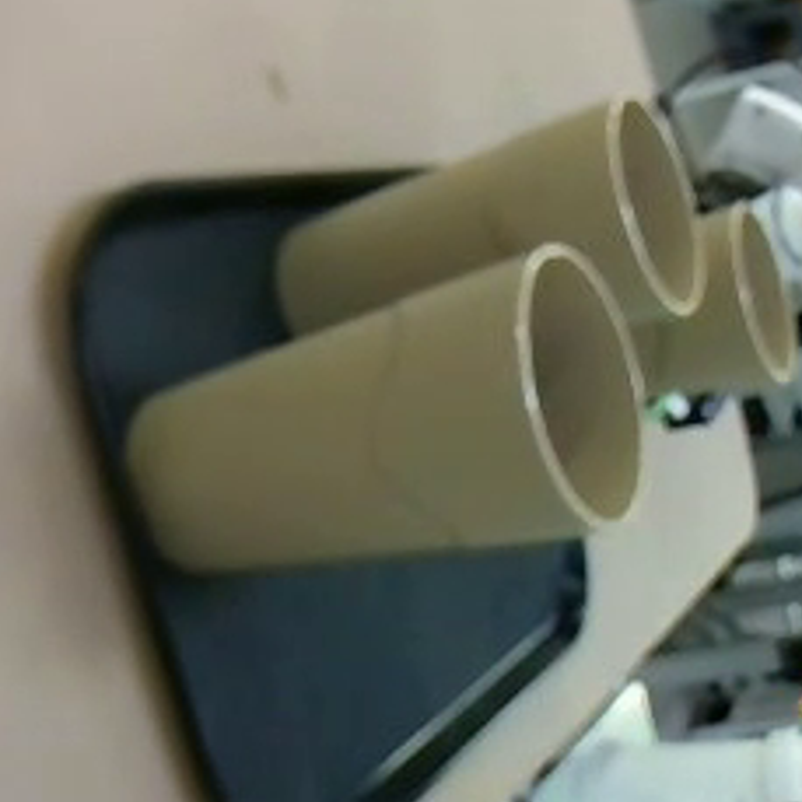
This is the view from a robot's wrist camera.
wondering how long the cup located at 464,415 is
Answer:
0.169 metres
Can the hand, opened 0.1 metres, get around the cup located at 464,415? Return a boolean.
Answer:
True
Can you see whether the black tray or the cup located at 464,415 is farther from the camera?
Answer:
The black tray
